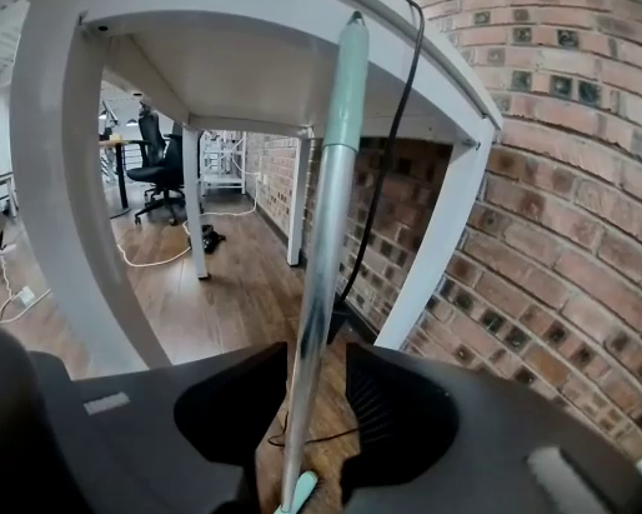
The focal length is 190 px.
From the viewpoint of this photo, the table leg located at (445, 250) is 332 mm away.
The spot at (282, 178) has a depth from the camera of 1230 mm.
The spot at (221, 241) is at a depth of 1219 mm.
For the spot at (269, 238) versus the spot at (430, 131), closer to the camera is the spot at (430, 131).
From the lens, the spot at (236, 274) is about 944 mm away.
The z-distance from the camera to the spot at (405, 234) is 492 mm.
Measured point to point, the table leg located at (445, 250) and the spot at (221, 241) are 1294 mm apart.
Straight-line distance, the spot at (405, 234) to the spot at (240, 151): 2680 mm.
